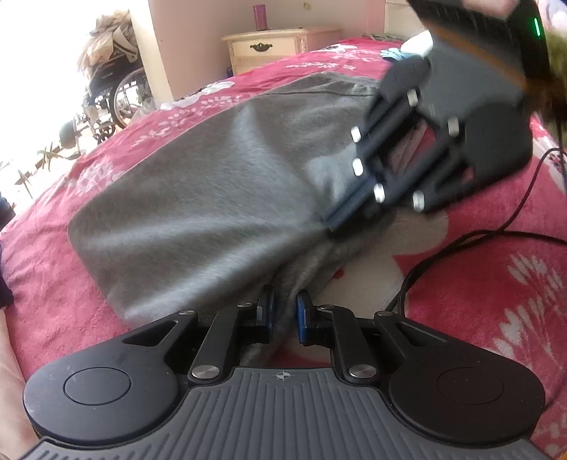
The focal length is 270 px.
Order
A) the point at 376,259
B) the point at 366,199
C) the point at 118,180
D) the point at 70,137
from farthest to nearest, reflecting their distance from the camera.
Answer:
1. the point at 70,137
2. the point at 118,180
3. the point at 376,259
4. the point at 366,199

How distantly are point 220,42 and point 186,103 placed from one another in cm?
124.0

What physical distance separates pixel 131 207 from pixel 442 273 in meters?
0.25

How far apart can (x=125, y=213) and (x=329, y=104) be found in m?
0.29

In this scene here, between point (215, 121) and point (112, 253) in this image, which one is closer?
point (112, 253)

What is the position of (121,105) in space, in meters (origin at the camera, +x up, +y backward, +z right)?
(0.891, -1.438, -1.134)

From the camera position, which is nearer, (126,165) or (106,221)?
(106,221)

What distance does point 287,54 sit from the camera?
109.8 centimetres

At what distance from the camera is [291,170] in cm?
23.5

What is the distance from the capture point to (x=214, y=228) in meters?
0.18

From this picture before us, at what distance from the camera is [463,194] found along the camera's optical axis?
10.4 centimetres

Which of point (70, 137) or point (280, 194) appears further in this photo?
point (70, 137)

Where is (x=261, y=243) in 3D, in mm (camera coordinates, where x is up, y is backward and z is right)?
(-7, -174, -15)

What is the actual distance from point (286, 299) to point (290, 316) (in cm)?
1.0

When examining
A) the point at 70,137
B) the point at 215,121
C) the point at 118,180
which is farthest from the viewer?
the point at 70,137

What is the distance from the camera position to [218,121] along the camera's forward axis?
0.29 metres

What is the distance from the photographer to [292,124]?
11.94 inches

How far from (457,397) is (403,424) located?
0.01 m

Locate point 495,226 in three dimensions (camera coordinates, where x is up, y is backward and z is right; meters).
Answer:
(0.006, -0.187, 0.192)

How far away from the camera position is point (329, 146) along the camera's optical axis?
0.27m

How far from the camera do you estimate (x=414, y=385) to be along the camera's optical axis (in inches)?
1.93

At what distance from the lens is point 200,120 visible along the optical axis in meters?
0.39

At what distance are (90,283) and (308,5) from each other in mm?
1759
